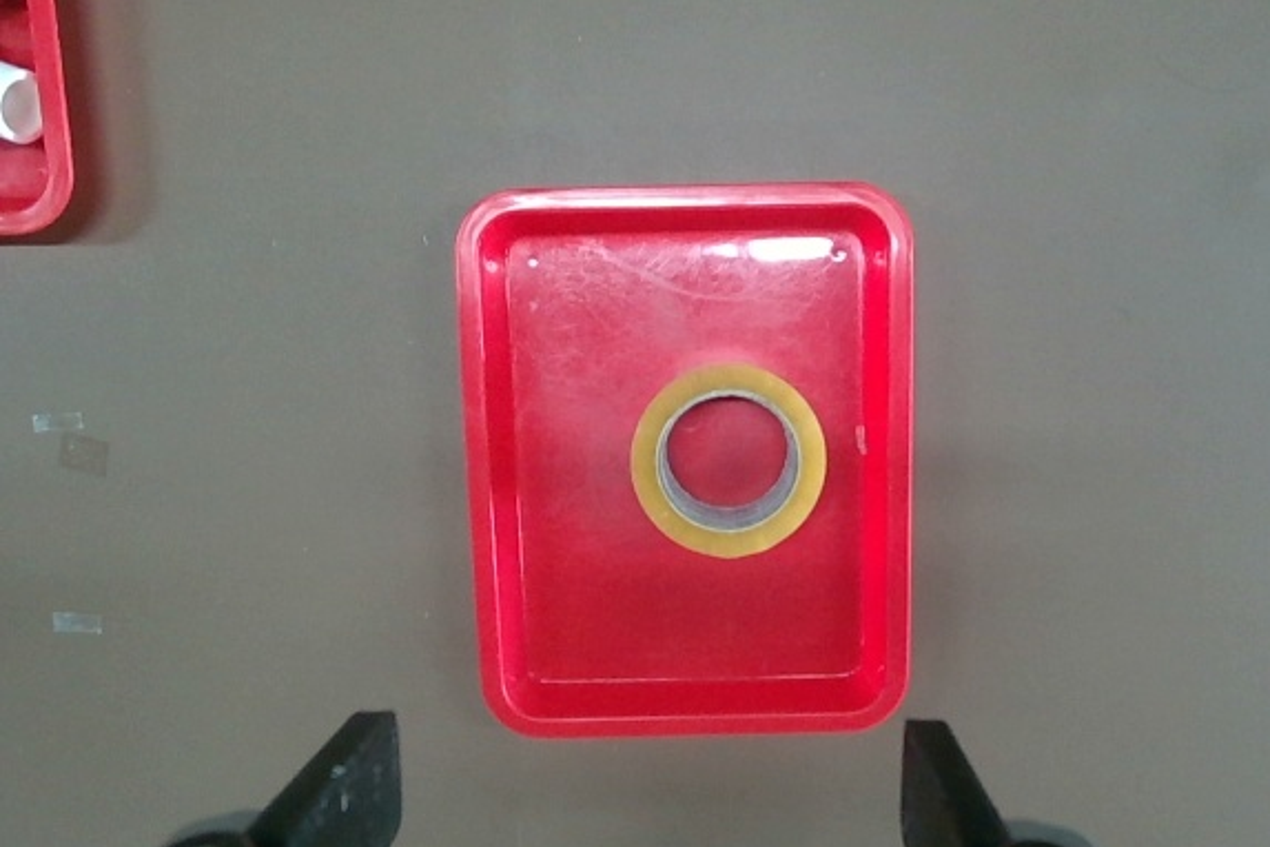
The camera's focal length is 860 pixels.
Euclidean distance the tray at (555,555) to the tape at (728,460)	13 centimeters
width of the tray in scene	27 centimeters
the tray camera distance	55 centimeters
